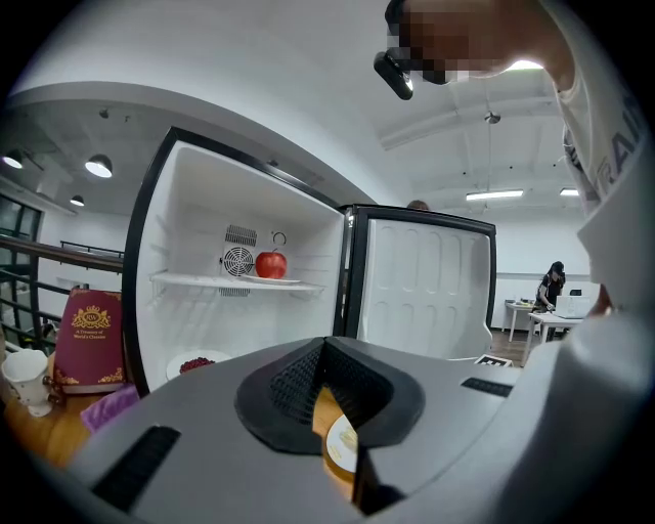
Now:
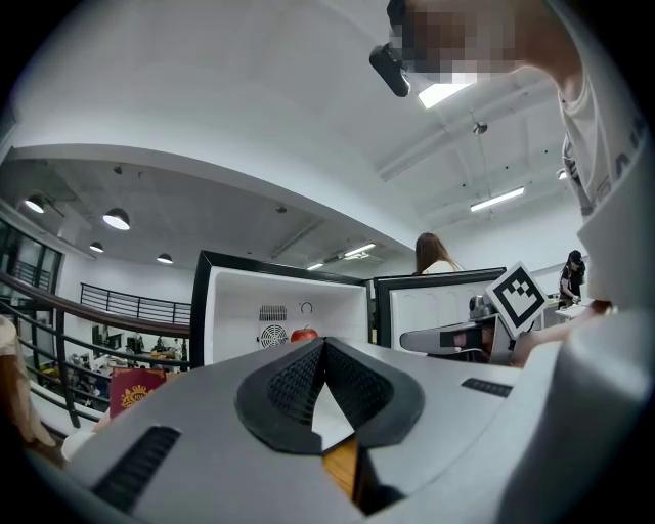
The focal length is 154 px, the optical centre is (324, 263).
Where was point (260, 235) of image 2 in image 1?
hidden
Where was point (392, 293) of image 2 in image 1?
[371, 222]
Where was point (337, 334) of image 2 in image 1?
[308, 266]
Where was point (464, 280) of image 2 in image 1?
[450, 224]
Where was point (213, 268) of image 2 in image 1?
[177, 143]
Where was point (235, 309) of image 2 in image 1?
[200, 224]
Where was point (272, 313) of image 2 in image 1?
[240, 236]
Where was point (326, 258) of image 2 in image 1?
hidden
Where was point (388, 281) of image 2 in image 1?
[369, 209]
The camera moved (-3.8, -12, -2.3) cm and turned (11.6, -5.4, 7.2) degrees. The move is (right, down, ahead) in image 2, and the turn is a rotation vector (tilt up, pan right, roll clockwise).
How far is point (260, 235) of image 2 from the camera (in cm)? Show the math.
Match in image 1: hidden, so can't triangulate
Estimated depth ~ 375.5 cm
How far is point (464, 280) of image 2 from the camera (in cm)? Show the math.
Match in image 1: (450, 224)
Lens distortion: too large to triangulate
Estimated depth ~ 32.3 cm
